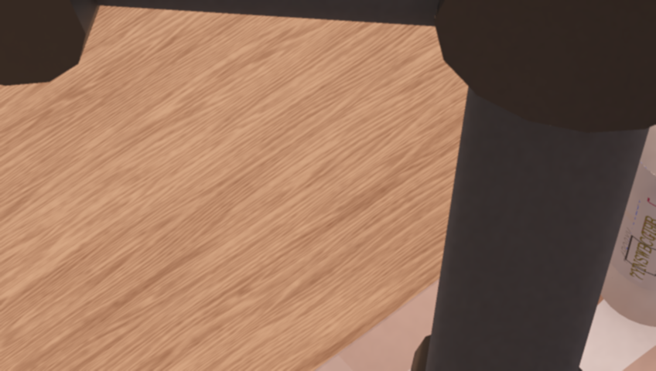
The camera's distance to point 652,323 comes out to 1.16 m.
In camera coordinates, point 128,269 has a depth of 1.93 m.
Comparing point 612,342 and point 193,216, the smaller distance from the camera belongs to point 612,342.
In this photo, of point 332,96 and point 489,25, the one closer to the camera is point 489,25.
In this image, the depth of point 172,27 is roughly 2.08 m.
